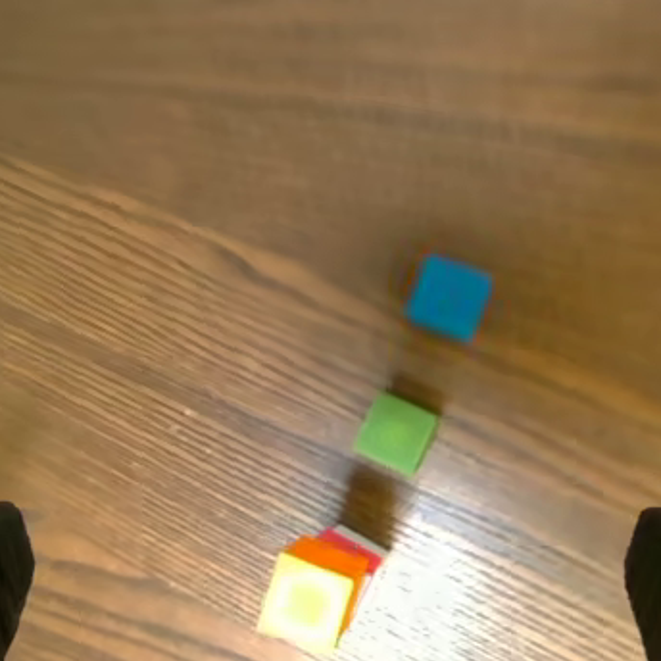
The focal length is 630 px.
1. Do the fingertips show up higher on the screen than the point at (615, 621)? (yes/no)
Yes
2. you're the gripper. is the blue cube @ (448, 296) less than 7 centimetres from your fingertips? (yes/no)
No
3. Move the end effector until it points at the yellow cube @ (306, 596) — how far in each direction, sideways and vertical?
Left 0.7 centimetres, down 9.7 centimetres
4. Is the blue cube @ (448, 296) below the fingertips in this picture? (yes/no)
No
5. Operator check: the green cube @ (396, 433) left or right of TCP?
Right
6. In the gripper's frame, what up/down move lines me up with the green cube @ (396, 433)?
Down 7.6 centimetres
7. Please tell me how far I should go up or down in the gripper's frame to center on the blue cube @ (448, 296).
Down 3.0 centimetres
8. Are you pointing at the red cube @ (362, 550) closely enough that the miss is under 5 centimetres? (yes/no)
No
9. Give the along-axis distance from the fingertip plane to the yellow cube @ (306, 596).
6.9 centimetres
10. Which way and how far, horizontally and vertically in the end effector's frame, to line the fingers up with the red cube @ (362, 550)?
Right 1.3 centimetres, down 11.0 centimetres
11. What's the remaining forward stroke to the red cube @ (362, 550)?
10.2 centimetres
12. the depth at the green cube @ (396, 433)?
25.1 centimetres
